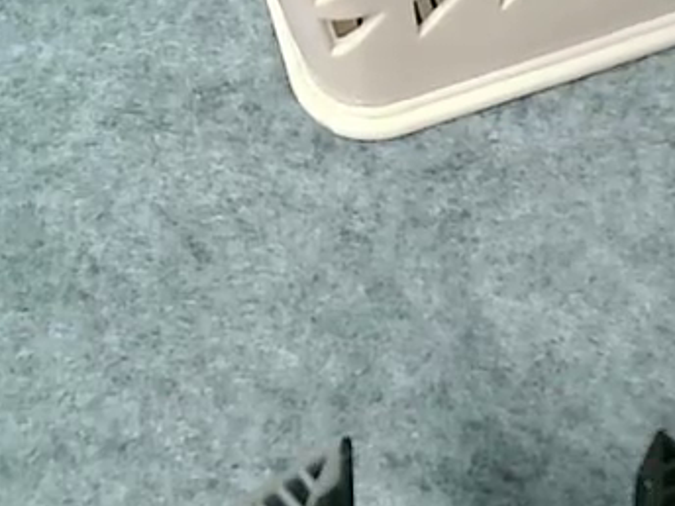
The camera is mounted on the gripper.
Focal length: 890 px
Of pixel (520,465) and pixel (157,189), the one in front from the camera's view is pixel (520,465).
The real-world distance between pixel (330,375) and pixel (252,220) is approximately 3.5 cm.
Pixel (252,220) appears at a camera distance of 17.6 cm.
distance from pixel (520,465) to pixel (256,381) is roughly 5.1 cm
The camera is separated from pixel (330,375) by 16.4 cm.
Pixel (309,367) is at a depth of 16.6 cm.
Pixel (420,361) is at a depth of 16.1 cm.
